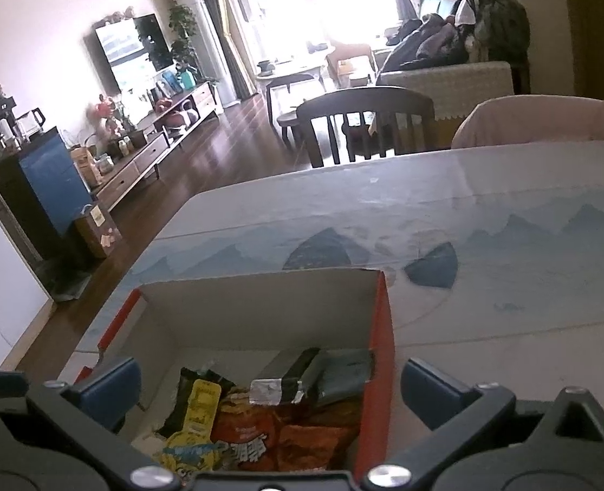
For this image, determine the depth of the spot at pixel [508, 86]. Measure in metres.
1.810 metres

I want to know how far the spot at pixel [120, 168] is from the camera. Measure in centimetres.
280.1 centimetres

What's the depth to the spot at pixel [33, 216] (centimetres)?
203.6 centimetres

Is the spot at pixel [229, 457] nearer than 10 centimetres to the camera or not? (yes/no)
no

